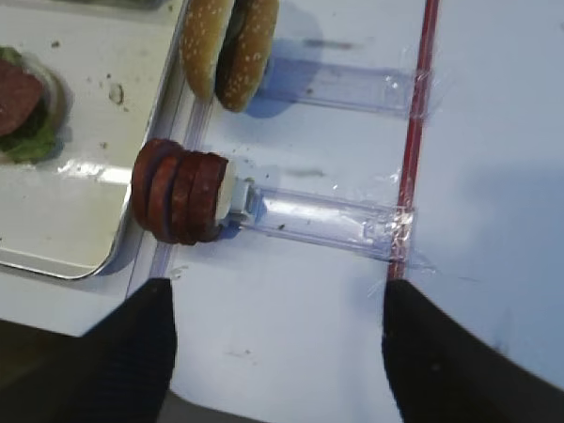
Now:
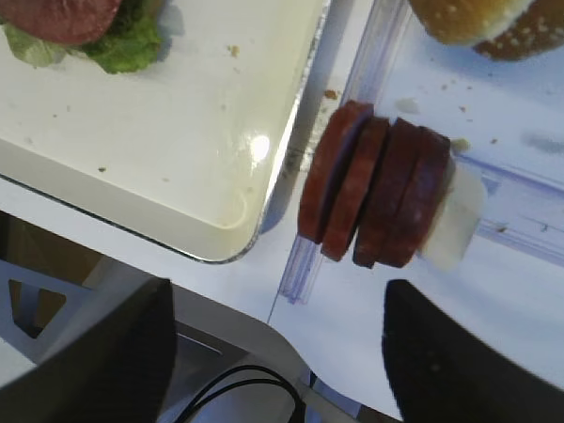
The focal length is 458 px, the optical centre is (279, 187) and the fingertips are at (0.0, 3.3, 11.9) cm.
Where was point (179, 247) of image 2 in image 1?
[49, 272]
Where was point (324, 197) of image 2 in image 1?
[145, 184]
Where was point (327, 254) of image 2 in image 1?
[153, 225]
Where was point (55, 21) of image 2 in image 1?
out of view
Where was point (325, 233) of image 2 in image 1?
[148, 207]
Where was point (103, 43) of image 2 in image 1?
[14, 142]
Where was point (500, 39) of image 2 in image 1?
[228, 91]
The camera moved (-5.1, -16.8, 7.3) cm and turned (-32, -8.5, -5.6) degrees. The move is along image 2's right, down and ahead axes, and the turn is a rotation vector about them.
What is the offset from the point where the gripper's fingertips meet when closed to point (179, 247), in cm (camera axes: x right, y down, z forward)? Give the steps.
In image 1: (49, 272)
Lens distortion: small
Without the rotation = (49, 272) rotated by (32, 8.5, 5.6) degrees = (123, -11)
Shift in y = -11 - 247 = -258 px
Pixels from centre = -11 - 187 = -198 px
Depth = (focal length * move down - pixels from centre * move ahead) / shift = (458 * (-16.8) - (-198) * 7.3) / (-258) = (-7694.4 - (-1445.4)) / (-258) = -6249 / (-258) = 24.2 cm
Right of the camera = (x - centre x) * depth / focal length = (179 - 279) * 24.2 / 458 = -5.3 cm
Down from the camera = (y - centre y) * depth / focal length = (247 - 187) * 24.2 / 458 = 3.2 cm
Offset = (right, down, depth) - fingertips = (-5.3, 3.2, 24.2) - (0.0, 3.3, 11.9) = (-5.3, -0.1, 12.3) cm
Would closing now pinch that exact spot? no
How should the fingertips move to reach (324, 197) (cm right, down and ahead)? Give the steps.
In image 1: (145, 184)
Lens distortion: small
Without the rotation = (145, 184) rotated by (32, 8.5, 5.6) degrees = (215, -111)
Shift in y = -111 - 197 = -308 px
Pixels from centre = -111 - 187 = -298 px
Depth = (focal length * move down - pixels from centre * move ahead) / shift = (458 * (-16.8) - (-298) * 7.3) / (-308) = (-7694.4 - (-2175.4)) / (-308) = -5519 / (-308) = 17.9 cm
Right of the camera = (x - centre x) * depth / focal length = (324 - 279) * 17.9 / 458 = 1.8 cm
Down from the camera = (y - centre y) * depth / focal length = (197 - 187) * 17.9 / 458 = 0.4 cm
Offset = (right, down, depth) - fingertips = (1.8, 0.4, 17.9) - (0.0, 3.3, 11.9) = (1.8, -2.9, 6.0) cm
Would closing now pinch that exact spot? no
